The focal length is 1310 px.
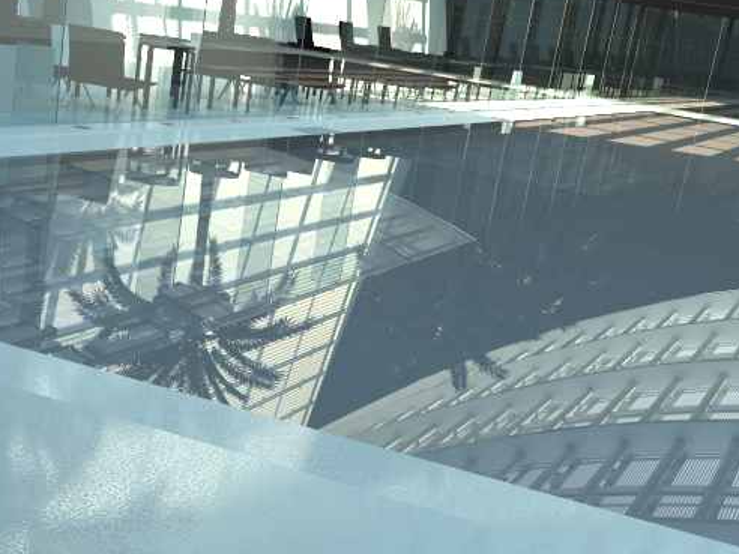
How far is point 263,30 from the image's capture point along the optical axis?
667 inches

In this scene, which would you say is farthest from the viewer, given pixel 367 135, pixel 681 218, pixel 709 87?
pixel 709 87

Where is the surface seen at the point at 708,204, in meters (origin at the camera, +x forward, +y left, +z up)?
(15.33, -3.75, 0.75)

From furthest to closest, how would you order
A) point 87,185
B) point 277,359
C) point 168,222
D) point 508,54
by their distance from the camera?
point 508,54, point 87,185, point 168,222, point 277,359

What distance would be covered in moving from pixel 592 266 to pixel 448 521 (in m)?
5.93

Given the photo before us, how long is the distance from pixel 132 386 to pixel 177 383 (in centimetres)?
22

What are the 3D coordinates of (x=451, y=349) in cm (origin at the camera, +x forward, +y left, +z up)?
(653, -40, -36)

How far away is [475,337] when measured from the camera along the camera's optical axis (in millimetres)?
6881

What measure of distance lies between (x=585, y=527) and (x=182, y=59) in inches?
459

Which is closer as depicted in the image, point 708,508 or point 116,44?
point 708,508

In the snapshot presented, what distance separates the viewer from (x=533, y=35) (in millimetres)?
29088

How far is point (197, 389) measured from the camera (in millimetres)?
5156

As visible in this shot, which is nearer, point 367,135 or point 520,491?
point 520,491

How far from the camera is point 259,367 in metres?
5.63

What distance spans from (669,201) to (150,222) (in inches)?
311

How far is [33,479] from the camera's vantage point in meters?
3.81

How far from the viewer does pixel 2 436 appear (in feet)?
13.6

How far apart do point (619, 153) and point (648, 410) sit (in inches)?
604

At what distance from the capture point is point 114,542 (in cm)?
346

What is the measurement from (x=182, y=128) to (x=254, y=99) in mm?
2595

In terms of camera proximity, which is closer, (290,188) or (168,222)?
(168,222)

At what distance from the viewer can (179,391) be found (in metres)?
5.10

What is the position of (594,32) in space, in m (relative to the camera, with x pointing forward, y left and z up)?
(34.38, -5.47, 5.91)
